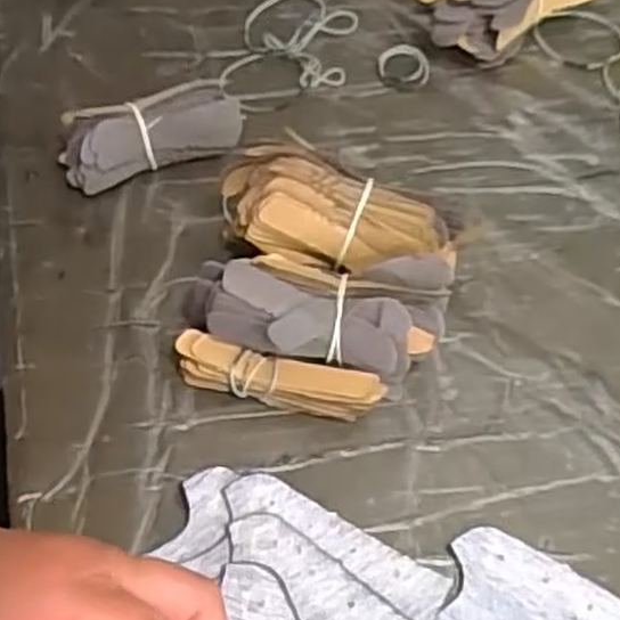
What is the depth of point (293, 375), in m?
0.421
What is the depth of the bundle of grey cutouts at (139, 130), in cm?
49.8
